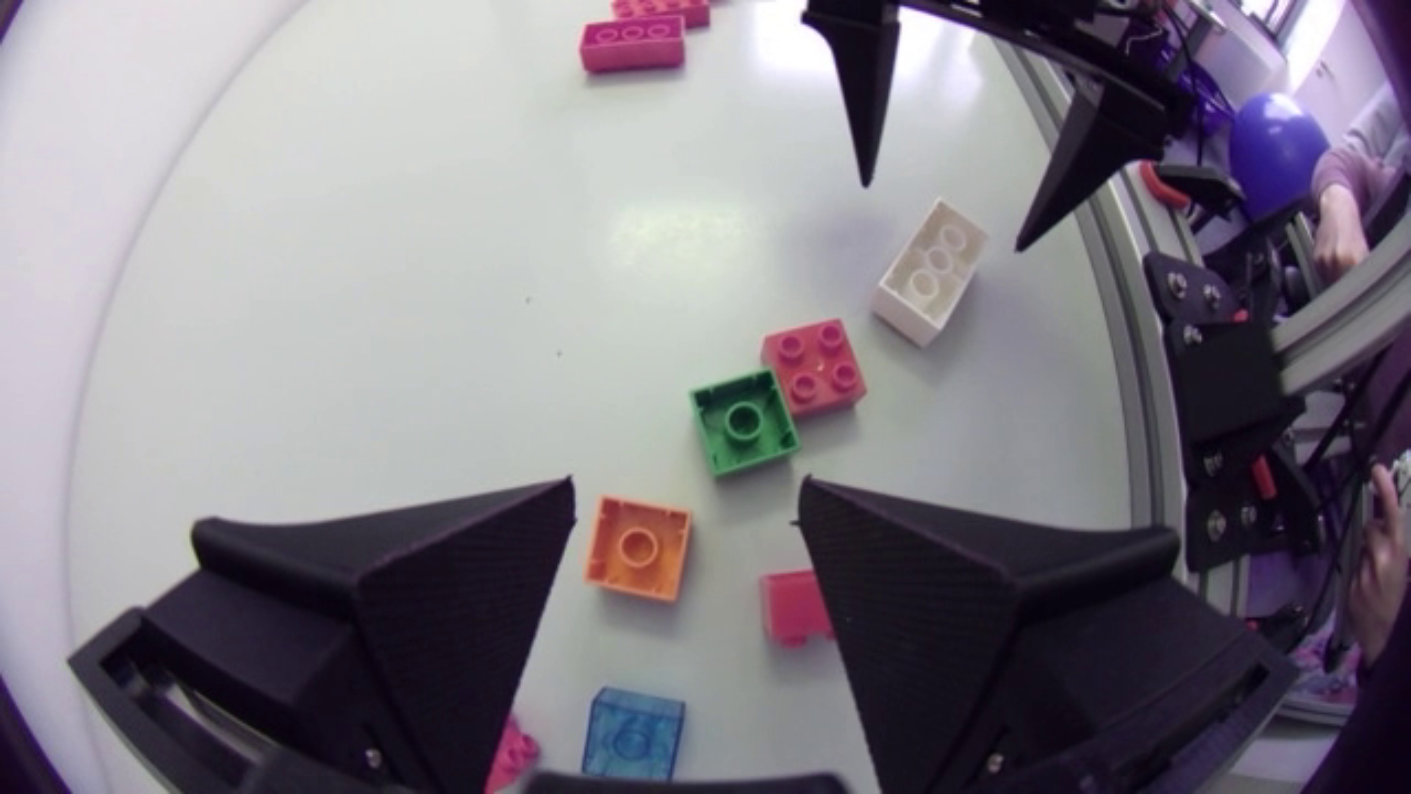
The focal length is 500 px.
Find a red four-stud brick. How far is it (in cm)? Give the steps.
Location: (814, 367)
Endpoints: (797, 328), (828, 411)
Size in pixels = √((828 - 797)² + (411 - 328)²) = 89 px
Actual size ≈ 3.3 cm
Distance from the camera = focal length × actual size / size in pixels = 500 × 3.3 / 89 = 18.5 cm
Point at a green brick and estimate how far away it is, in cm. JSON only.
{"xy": [744, 420], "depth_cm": 17.5}
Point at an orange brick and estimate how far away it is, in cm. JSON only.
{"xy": [636, 548], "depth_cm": 16.0}
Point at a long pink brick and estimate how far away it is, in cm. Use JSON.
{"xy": [633, 43], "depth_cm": 25.3}
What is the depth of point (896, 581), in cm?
7.3
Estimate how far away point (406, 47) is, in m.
0.320
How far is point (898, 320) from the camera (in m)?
0.199
